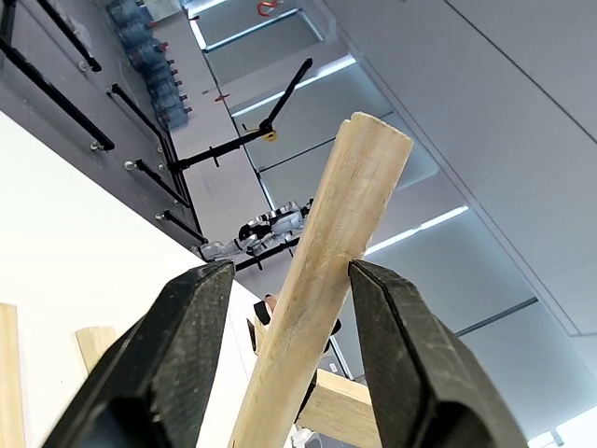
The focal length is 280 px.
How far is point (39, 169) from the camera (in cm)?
34.1
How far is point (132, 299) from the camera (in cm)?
40.4
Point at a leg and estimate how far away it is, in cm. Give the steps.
Pixel: (326, 272)
Opposite edges: (287, 275), (344, 300)
Apparent size = √((344 - 287)² + (300 - 275)²) = 62 px
Real size ≈ 2.3 cm
Depth = focal length × real size / apparent size = 280 × 2.3 / 62 = 10.4 cm
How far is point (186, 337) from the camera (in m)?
0.065
